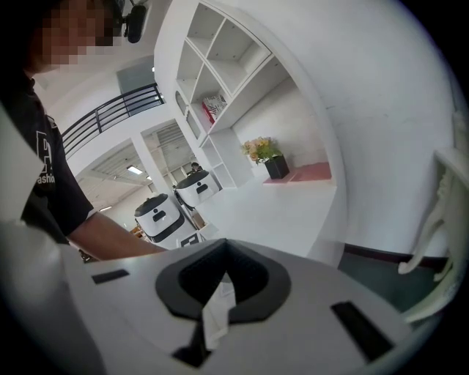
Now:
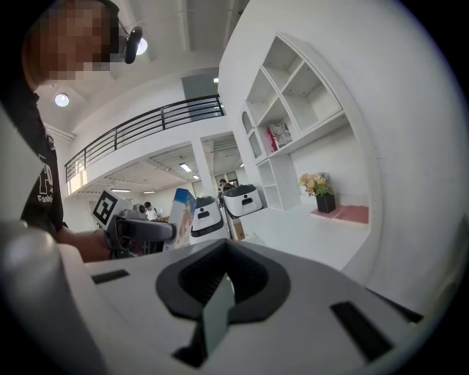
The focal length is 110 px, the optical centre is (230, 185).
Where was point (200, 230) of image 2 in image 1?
[160, 233]
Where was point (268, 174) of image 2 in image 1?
[214, 154]
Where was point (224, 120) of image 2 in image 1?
[165, 108]
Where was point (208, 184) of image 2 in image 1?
[160, 181]
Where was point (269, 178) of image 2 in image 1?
[215, 157]
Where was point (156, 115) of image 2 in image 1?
[91, 119]
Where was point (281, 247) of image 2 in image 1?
[234, 229]
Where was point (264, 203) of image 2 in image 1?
[220, 186]
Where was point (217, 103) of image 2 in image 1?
[155, 92]
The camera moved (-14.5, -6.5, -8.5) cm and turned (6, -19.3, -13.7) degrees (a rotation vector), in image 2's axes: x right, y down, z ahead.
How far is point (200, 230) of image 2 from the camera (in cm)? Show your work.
Match in image 1: (160, 233)
Lens distortion: too large to triangulate
Depth ≈ 145.7 cm
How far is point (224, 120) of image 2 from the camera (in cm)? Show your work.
Match in image 1: (165, 108)
Lens distortion: too large to triangulate
Depth ≈ 244.8 cm
